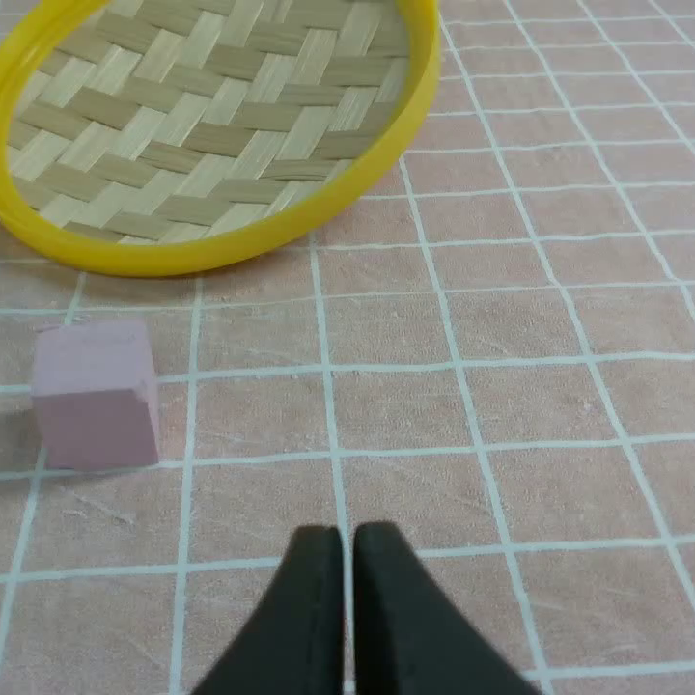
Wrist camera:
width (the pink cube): 0.04 m
